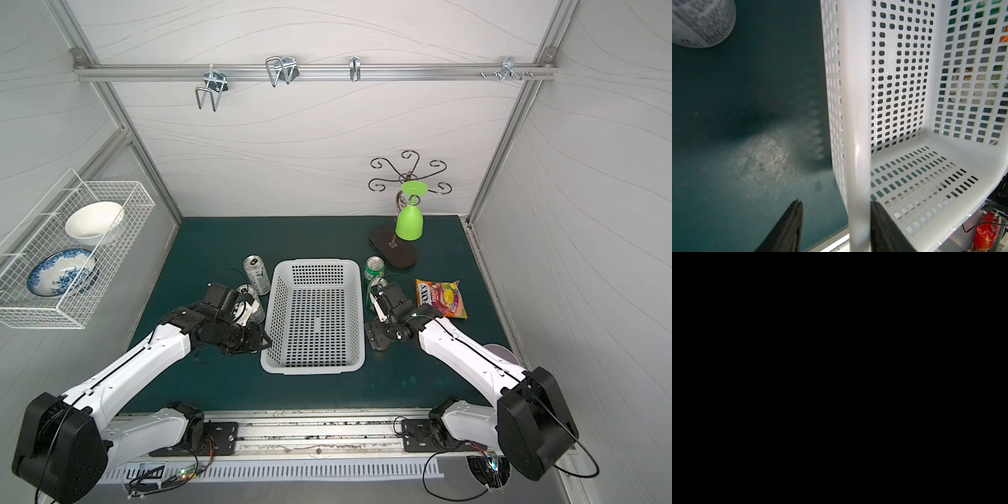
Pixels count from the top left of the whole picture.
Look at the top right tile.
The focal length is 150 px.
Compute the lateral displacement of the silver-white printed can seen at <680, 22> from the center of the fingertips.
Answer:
Best guess: 7.4 centimeters left.
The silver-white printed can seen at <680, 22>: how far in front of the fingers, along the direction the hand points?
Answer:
The silver-white printed can seen at <680, 22> is 2.1 centimeters ahead.
